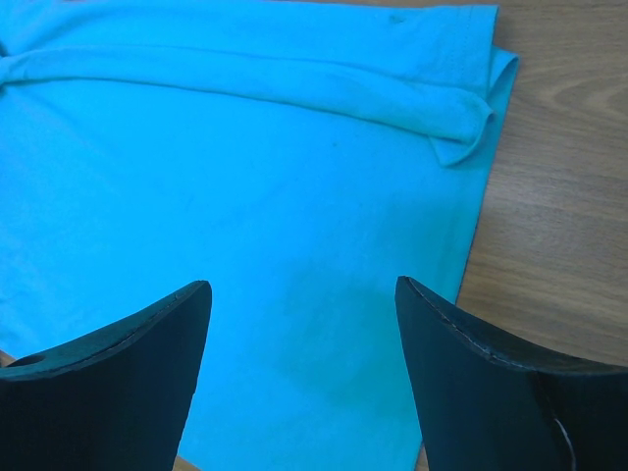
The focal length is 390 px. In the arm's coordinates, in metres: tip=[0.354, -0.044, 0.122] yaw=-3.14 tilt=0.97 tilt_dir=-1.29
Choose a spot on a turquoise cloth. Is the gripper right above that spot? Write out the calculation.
Turquoise cloth: pixel (288, 154)
Going straight down, the gripper lands at: (366, 275)
Offset right in the image ≈ -0.050 m
Offset up in the image ≈ 0.079 m
Image right, in the arm's axes = (cos(yaw), sin(yaw)) = (cos(-3.14), sin(-3.14)) = (-1.000, -0.002)
Image up, in the arm's axes = (-sin(yaw), cos(yaw)) = (0.002, -1.000)
Move = offset right · image right + offset up · image up = -0.050 · (-1.000, -0.002) + 0.079 · (0.002, -1.000) = (0.050, -0.079) m
Target = tip + move = (0.354, -0.044) + (0.050, -0.079) = (0.404, -0.123) m
Length of the move = √(0.050² + (-0.079)²) = 0.093 m
Lined up (within 0.02 m)? 0.093 ≥ 0.02, so no
